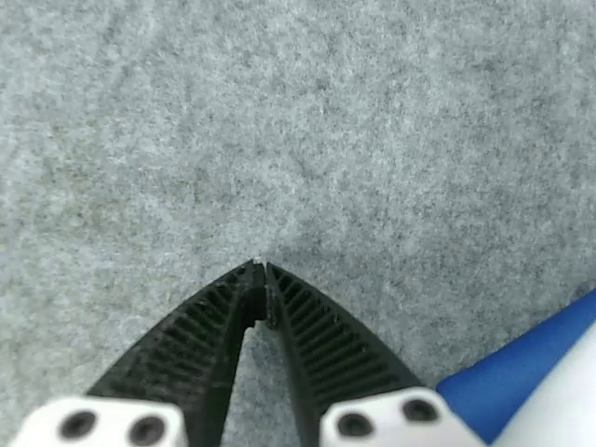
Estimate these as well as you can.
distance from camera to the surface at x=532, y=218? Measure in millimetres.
141mm.
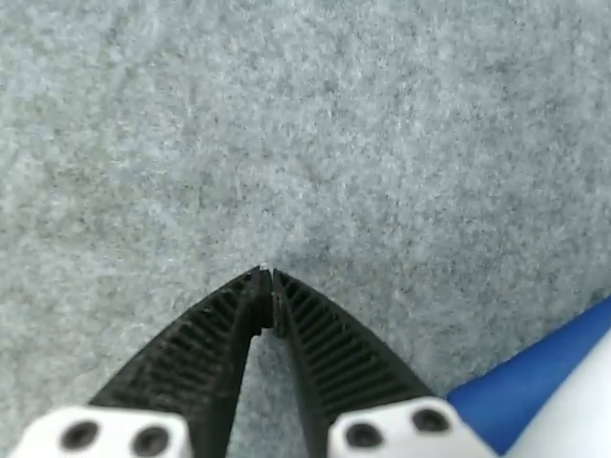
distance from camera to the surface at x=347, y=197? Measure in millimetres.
138mm.
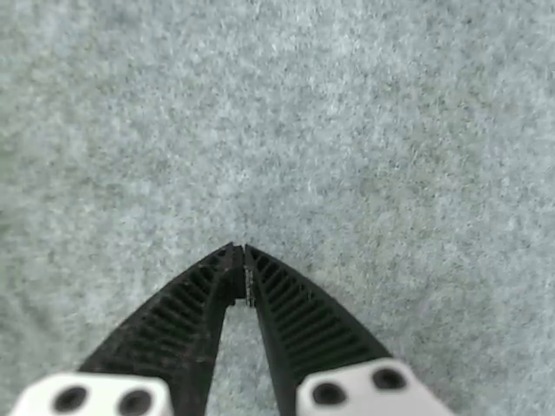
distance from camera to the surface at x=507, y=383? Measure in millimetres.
157mm.
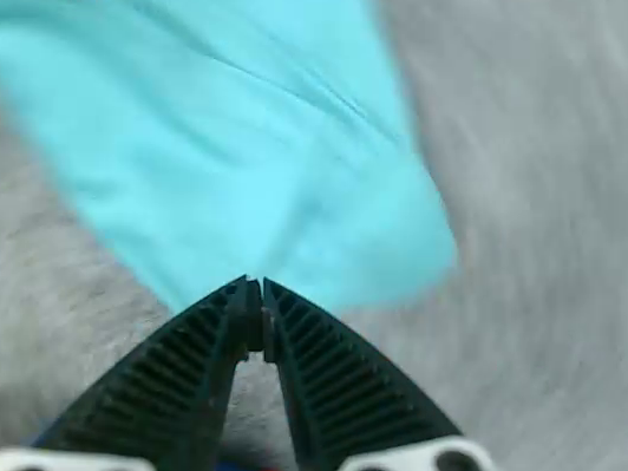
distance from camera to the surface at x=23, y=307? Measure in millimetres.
214mm.
